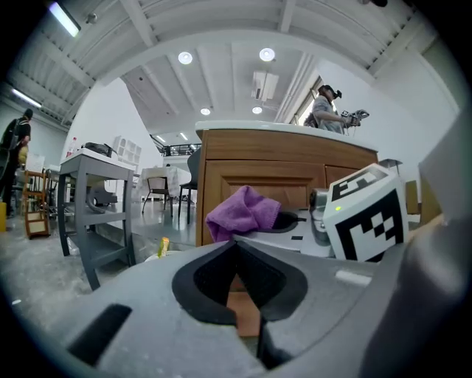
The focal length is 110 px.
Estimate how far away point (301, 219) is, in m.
0.13
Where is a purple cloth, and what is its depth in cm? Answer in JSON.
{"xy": [246, 212], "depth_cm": 14.2}
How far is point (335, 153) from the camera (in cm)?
22.5
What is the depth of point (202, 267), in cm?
6.1
